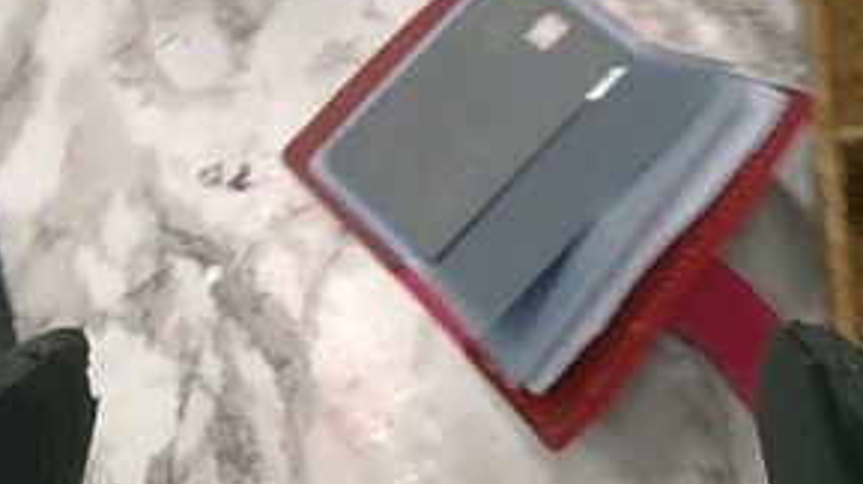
Query: Longest visible extent of the grey VIP card at 449,129?
Result: Somewhere around 3.5 inches.
Query: Measure the red card holder at 580,392 to the grey VIP card at 449,129, straight line.
Result: roughly 4.2 inches
Query: Estimate the camera's range to the red card holder.
Result: About 11.0 inches from the camera.
